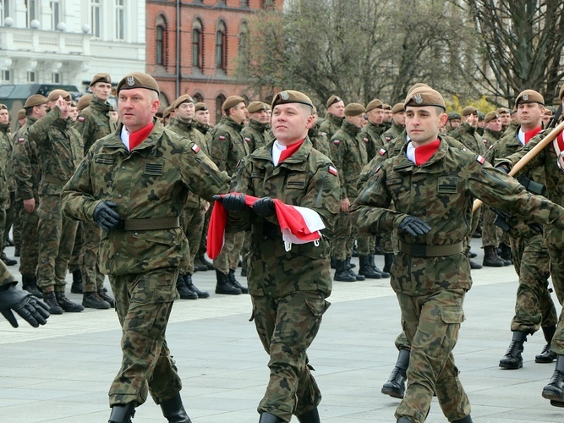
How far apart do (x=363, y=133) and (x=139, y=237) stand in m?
11.3

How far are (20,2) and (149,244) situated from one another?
2147 inches

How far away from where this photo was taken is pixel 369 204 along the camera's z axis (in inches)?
311

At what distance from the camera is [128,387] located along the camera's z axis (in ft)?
23.8

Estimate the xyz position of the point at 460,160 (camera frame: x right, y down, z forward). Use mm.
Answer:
(1091, -313, 7684)

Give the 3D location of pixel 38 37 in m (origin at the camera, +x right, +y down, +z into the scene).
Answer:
(-11.63, -8.30, 59.75)

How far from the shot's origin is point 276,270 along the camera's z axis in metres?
7.40

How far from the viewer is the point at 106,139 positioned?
7.96 meters

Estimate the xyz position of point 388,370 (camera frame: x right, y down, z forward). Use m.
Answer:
(0.87, 1.30, 10.28)

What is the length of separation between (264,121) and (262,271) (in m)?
9.77

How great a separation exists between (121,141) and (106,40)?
194 feet

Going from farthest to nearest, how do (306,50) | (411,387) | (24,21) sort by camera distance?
1. (24,21)
2. (306,50)
3. (411,387)

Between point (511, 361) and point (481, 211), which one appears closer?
point (511, 361)

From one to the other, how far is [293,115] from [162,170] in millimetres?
877

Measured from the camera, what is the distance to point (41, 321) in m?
6.19

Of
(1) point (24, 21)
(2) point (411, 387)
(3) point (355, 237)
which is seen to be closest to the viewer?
(2) point (411, 387)

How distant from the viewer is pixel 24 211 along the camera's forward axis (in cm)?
1486

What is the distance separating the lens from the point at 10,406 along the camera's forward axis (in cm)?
875

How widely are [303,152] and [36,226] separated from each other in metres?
7.83

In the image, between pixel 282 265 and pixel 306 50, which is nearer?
pixel 282 265

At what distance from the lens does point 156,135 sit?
7.80 metres

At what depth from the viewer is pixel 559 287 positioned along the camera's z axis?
956cm

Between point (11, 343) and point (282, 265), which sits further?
point (11, 343)
